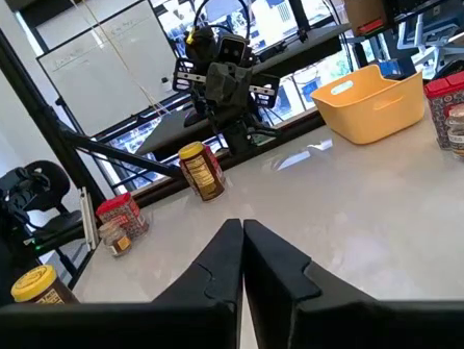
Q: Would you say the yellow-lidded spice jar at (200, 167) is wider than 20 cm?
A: no
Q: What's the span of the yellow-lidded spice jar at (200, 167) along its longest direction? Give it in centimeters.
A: 10.9 cm
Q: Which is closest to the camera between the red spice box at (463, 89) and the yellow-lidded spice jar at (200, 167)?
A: the red spice box
